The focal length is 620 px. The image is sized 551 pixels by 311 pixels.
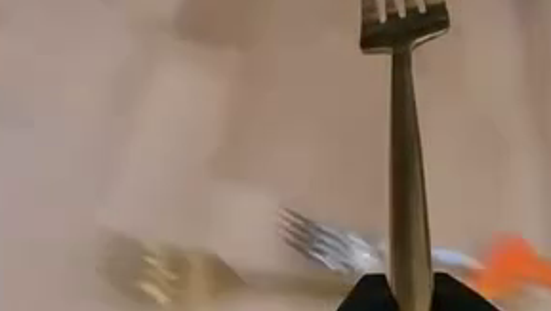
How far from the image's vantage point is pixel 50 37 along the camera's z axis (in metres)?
0.374

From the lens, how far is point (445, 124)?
0.375 m

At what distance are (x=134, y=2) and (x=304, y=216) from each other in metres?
0.181

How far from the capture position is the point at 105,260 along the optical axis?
29.3 cm

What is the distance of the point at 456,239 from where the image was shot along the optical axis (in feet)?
1.064

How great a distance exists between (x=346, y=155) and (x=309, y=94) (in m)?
0.049

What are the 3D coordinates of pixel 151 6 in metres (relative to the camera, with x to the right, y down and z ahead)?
(-0.076, -0.092, 0.402)

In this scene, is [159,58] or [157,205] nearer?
[157,205]

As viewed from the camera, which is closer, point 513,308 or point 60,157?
point 513,308

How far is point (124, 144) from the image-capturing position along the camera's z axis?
33.5cm

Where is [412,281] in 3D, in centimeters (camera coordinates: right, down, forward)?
(2.2, 2.0, 9.8)

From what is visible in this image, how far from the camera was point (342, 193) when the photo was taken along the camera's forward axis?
333 mm

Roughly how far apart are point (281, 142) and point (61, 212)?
11.9 cm

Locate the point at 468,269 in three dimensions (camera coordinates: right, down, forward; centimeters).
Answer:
(10.0, 5.9, 30.9)

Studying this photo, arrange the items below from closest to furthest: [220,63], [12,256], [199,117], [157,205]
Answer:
[12,256] < [157,205] < [199,117] < [220,63]

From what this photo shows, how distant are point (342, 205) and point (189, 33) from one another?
14.8 centimetres

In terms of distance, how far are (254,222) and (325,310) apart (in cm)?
5.8

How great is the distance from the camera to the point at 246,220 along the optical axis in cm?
31.5

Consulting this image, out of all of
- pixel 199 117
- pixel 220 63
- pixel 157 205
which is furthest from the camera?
pixel 220 63

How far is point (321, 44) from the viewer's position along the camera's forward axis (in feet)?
1.321

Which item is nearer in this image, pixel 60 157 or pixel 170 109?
pixel 60 157

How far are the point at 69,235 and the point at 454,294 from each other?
24.0 cm

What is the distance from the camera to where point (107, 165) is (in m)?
0.325
